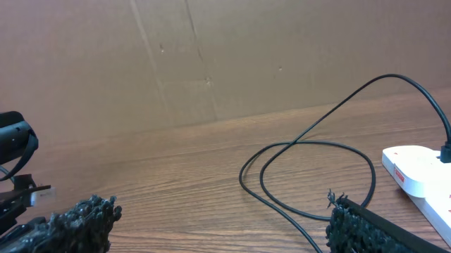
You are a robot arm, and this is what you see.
How much further along its pointing direction must the tool tip go to reach the level of the white adapter? about 14.9 centimeters
If the gripper were to line up with the white adapter, would it shift left or right? right
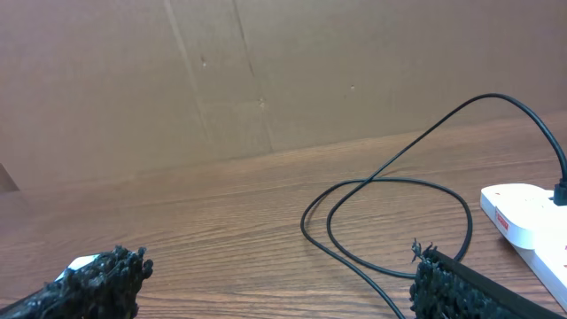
How much further along its pointing direction must the tool tip go to reach the level of the white adapter at (528, 218)? about 14.6 centimeters
If the gripper were to line up with the white adapter at (528, 218), would it shift left or right? right
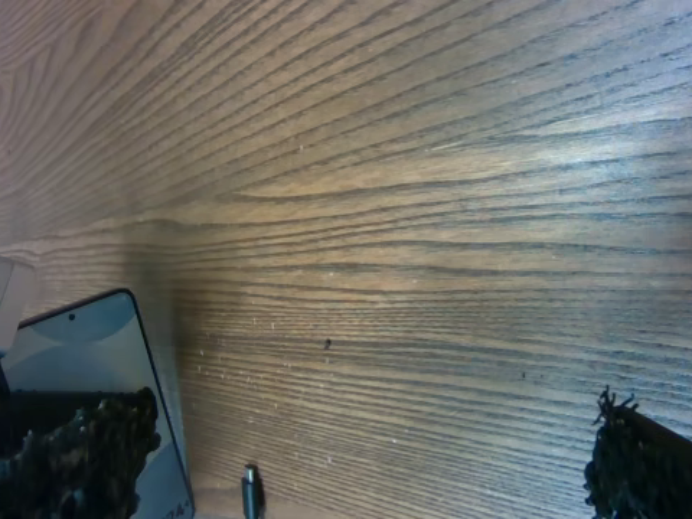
How much further along its pointing direction must the tool tip go to reach the level of the phone? about 11.9 centimeters
If the gripper were to line up with the phone, would it shift left or right? left
